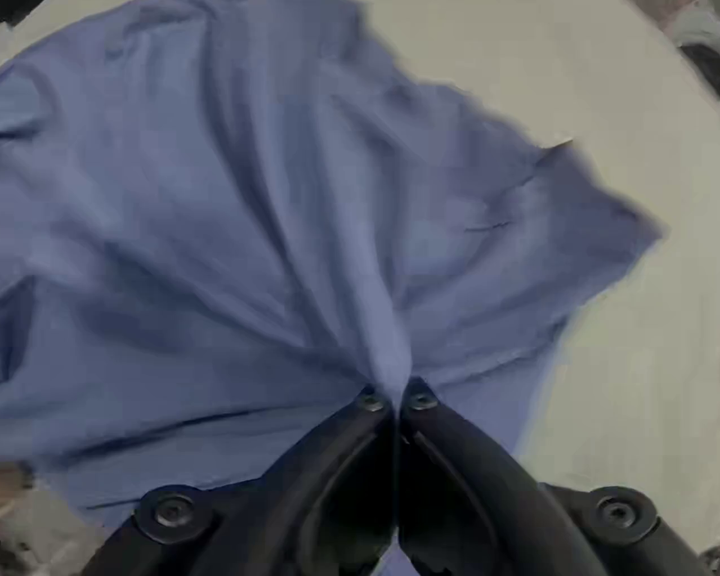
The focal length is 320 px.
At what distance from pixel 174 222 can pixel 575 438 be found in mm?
260

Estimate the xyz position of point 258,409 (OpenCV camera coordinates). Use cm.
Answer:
(-4.3, 5.1, 12.6)

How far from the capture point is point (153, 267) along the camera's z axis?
0.418 ft

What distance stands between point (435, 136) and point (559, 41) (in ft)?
0.755

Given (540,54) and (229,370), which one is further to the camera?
(540,54)

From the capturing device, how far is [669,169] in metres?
0.227

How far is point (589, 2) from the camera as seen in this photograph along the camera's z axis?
0.840 feet

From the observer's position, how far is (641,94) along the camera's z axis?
9.33 inches

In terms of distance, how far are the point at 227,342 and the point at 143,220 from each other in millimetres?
69

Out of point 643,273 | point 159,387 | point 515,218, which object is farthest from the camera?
point 643,273

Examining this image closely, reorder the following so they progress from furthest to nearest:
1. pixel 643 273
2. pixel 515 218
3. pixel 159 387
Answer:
pixel 643 273 > pixel 515 218 > pixel 159 387

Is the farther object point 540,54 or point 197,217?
point 540,54

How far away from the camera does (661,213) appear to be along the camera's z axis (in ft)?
0.686

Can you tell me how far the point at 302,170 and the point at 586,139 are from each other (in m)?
0.223

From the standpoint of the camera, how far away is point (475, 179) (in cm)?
15.0

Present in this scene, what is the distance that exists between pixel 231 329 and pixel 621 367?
9.92 inches

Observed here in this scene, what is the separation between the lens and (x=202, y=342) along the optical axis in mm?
129

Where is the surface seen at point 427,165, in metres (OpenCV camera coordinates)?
(0.032, -0.058, 0.144)

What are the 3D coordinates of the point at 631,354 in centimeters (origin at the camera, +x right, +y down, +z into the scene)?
(20.1, 6.0, 18.3)

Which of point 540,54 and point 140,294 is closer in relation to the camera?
point 140,294

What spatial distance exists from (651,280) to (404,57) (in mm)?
264

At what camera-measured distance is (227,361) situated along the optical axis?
12.8 cm

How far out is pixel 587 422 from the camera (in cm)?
16.9
